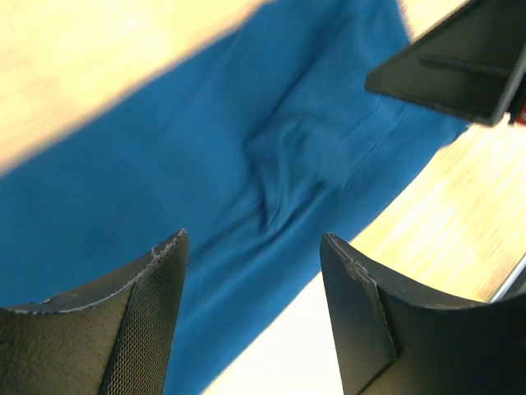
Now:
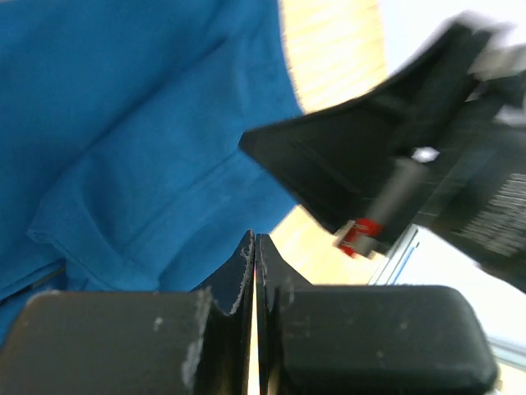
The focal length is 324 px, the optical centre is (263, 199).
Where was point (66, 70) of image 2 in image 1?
[246, 75]
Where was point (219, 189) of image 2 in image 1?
[359, 146]
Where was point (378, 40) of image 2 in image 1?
out of view
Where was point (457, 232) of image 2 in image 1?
moved
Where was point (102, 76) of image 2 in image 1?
[267, 74]
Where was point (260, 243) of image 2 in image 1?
on the gripper
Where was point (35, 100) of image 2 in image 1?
[232, 98]
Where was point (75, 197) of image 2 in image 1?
[261, 158]
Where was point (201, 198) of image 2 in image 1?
[346, 155]
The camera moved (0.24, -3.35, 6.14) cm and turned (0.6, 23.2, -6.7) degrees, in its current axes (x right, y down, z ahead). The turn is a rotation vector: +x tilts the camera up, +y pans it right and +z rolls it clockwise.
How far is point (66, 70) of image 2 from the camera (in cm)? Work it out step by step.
In image 1: (246, 75)
Lens distortion: small
With the camera's turn undone = (246, 75) rotated by (-0.6, -23.2, 6.7) degrees = (121, 57)
Parallax in x = 121 - 66 = 55 px
Pixels from centre = 121 - 263 = -142 px
Depth = (focal length · move right - pixels from centre · move ahead) / parallax = (324 · 0.24 - (-142) · 6.14) / 55 = (77.76 - (-871.88)) / 55 = 949.64 / 55 = 17.3 cm
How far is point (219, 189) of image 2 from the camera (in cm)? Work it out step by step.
In image 1: (359, 146)
Lens distortion: small
With the camera's turn undone = (359, 146) rotated by (-0.6, -23.2, 6.7) degrees = (230, 155)
Parallax in y = 155 - 189 = -34 px
Pixels from centre = 155 - 199 = -44 px
Depth = (focal length · move down - pixels from centre · move ahead) / parallax = (324 · (-3.35) - (-44) · 6.14) / (-34) = (-1085.4 - (-270.16)) / (-34) = -815.24 / (-34) = 24.0 cm
